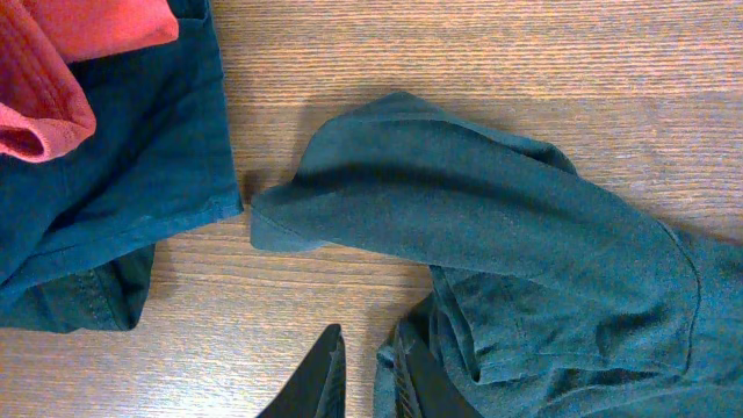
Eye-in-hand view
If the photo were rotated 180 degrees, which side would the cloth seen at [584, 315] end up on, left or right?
left
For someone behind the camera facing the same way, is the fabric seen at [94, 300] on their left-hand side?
yes
